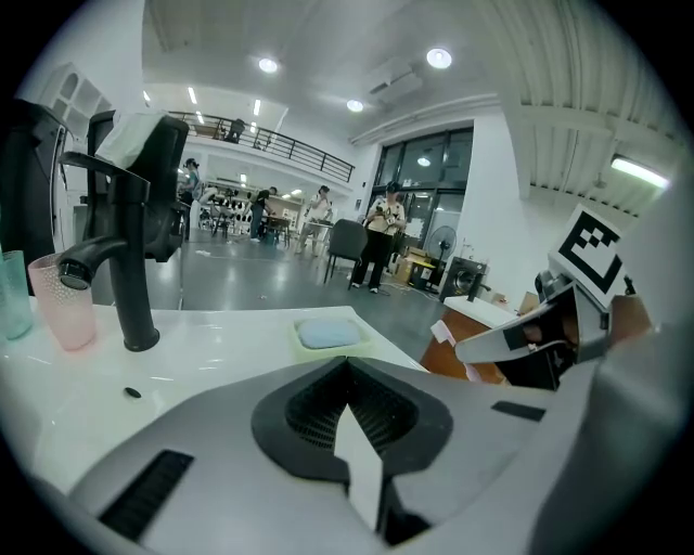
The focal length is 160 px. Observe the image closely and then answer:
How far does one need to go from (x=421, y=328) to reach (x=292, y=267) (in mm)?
1909

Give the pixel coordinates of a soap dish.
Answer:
(362,350)

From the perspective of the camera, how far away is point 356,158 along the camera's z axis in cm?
548.4

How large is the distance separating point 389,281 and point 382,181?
151.41 inches

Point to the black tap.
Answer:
(124,261)

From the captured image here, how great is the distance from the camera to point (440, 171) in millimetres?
3402

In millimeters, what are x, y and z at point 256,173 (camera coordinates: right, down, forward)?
(-2869, -3346, 4409)

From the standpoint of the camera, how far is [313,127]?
440.6 cm

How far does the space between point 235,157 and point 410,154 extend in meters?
5.244

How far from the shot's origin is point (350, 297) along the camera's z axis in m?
1.798

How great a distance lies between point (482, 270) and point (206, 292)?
3.452 m

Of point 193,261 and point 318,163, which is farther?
point 318,163

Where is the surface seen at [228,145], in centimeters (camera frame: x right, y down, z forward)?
(-332.2, -374.3, 329.1)

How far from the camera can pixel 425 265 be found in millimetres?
2958

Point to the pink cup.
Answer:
(63, 302)

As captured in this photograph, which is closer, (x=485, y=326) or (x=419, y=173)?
(x=485, y=326)

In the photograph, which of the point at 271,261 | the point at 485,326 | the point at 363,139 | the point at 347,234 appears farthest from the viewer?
the point at 363,139

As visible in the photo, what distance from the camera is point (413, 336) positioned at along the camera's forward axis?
49.29 inches

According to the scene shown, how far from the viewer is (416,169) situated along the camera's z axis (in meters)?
3.989

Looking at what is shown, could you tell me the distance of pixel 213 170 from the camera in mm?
3604
